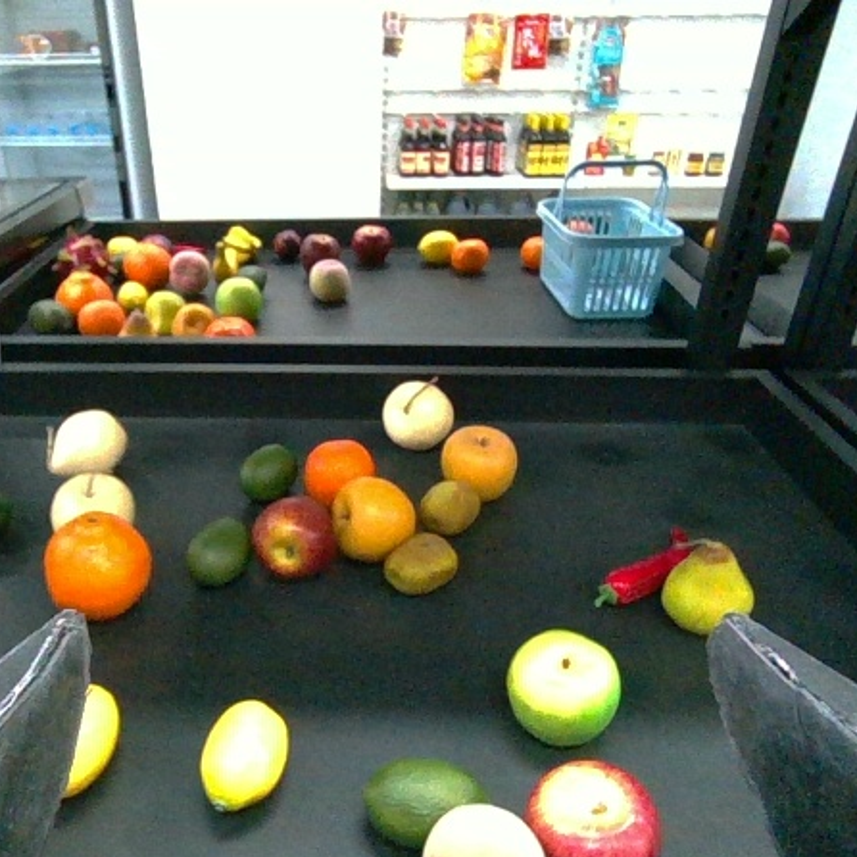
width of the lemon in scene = 61 millimeters
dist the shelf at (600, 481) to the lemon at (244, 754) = 564 millimeters
